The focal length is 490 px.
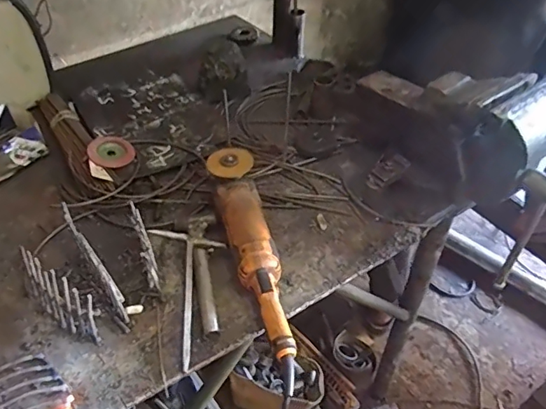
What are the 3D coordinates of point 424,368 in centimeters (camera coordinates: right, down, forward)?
(48.1, 53.0, 157.2)

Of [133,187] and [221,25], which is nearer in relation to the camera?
[133,187]

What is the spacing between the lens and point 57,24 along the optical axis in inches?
47.17

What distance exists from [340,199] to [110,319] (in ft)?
1.445

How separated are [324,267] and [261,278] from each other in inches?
4.97

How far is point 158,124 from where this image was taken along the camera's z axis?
39.84 inches

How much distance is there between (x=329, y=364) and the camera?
145.9 cm

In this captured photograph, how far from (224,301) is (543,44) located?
2.251 ft

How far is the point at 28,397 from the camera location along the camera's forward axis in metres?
0.547

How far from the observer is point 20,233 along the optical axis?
788 millimetres

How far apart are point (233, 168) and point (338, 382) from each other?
0.857 m

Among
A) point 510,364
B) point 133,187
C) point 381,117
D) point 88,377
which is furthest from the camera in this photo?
point 510,364

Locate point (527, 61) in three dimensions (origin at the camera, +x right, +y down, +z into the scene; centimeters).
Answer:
(42.0, -23.3, 88.3)

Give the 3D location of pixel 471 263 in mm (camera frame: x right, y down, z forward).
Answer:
(715, 221, 1837)

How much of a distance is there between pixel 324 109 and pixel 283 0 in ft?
1.056

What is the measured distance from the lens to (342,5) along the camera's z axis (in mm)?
1721

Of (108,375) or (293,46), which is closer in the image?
(108,375)

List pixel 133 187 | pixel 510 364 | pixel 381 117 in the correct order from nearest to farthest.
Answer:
pixel 133 187
pixel 381 117
pixel 510 364

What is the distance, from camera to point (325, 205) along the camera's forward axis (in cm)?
86.4

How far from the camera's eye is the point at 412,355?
1.603 m

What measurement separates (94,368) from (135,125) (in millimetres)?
552

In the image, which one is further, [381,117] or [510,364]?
[510,364]

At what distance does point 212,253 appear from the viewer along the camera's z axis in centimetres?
77.3
